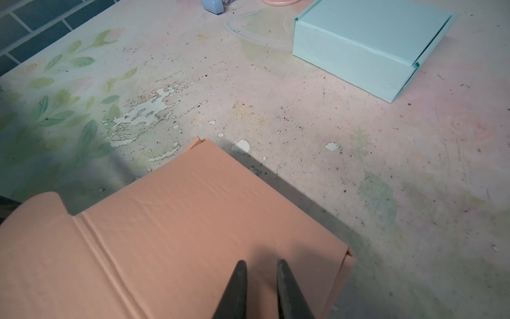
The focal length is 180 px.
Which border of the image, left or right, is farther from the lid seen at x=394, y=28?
left
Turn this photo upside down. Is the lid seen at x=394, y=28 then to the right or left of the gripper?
left
